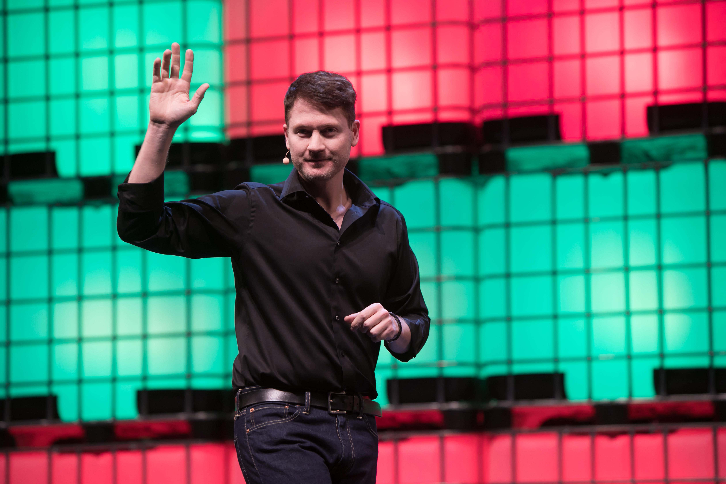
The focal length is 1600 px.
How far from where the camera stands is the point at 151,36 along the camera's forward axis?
622 inches

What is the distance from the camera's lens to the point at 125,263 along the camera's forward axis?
51.0 feet

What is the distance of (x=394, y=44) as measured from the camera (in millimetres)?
15172

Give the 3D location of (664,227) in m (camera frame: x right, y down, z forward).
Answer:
(2.71, -0.13, 14.35)

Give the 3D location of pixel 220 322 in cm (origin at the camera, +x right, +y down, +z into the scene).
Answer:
(-137, 77, 1528)

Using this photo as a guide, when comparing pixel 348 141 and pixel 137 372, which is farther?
pixel 137 372

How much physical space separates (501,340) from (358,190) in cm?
964

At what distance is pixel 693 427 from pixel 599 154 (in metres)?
2.63

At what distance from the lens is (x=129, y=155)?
1578cm

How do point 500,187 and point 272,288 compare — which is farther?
point 500,187

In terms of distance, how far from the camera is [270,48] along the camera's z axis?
1559 cm

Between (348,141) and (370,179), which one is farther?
(370,179)

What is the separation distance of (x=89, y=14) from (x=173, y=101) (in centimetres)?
1190

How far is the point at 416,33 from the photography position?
15.1 m

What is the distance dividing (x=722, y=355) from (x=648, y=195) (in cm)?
158

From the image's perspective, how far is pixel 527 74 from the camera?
15.1 meters

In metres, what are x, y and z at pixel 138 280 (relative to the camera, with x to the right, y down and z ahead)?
(-2.17, 0.37, 15.47)

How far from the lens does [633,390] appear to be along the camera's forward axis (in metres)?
14.3

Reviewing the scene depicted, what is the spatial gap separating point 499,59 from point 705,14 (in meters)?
1.99

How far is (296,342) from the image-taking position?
183 inches

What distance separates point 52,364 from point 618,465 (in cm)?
555
